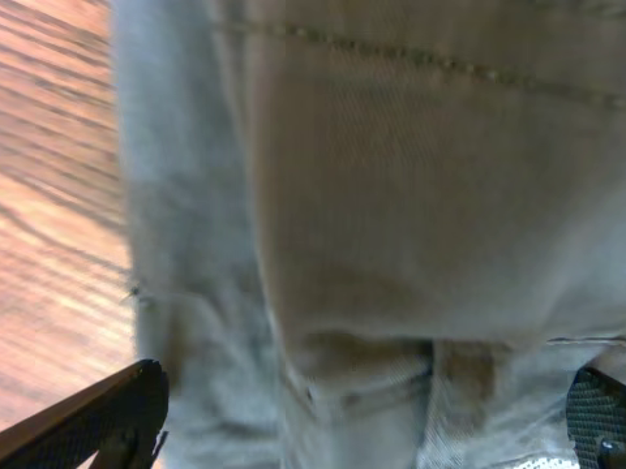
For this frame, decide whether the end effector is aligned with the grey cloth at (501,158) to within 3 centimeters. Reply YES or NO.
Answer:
NO
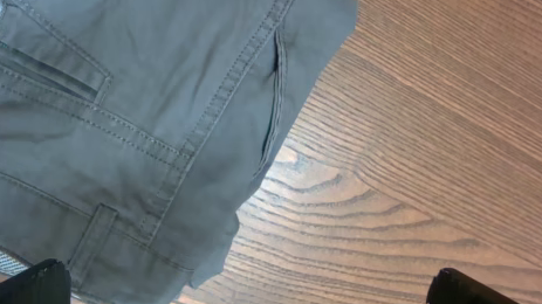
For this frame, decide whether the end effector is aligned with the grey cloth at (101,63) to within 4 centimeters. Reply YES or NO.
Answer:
NO
